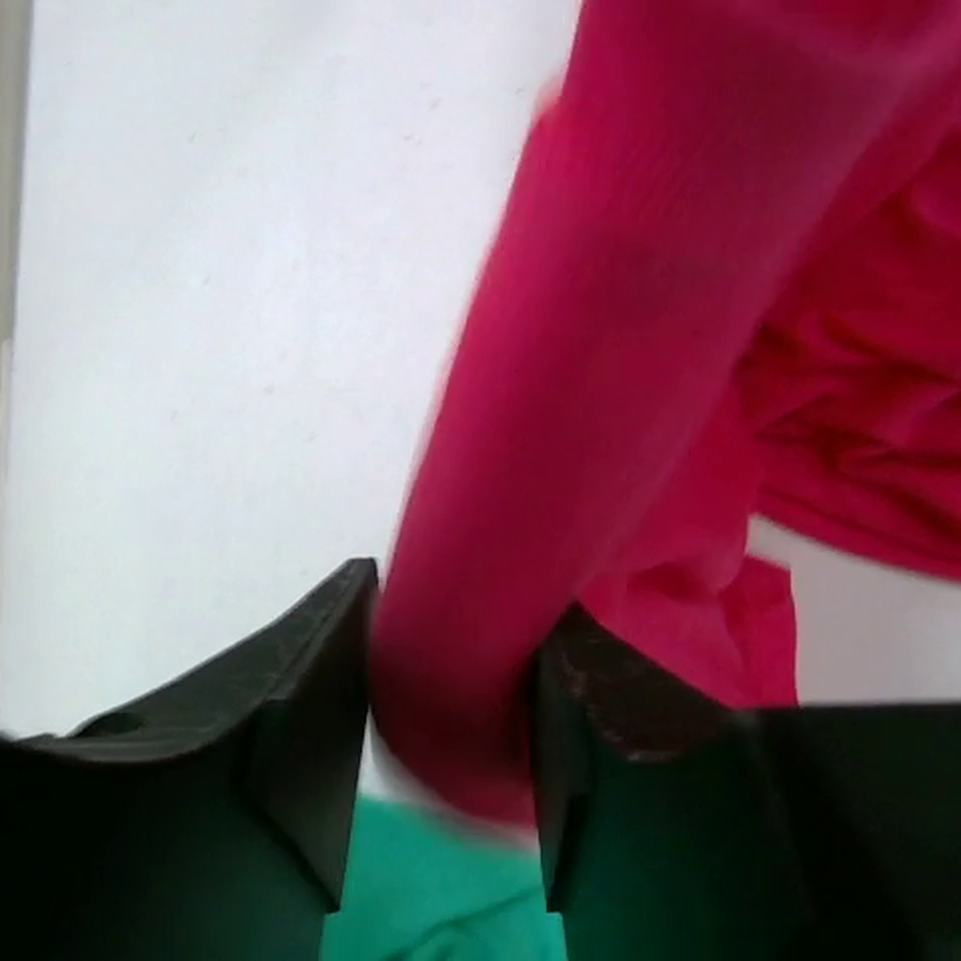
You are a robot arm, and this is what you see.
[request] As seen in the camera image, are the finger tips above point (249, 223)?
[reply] No.
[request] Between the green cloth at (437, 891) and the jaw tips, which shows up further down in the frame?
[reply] The green cloth at (437, 891).
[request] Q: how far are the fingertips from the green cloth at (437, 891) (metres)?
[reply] About 0.25 m.
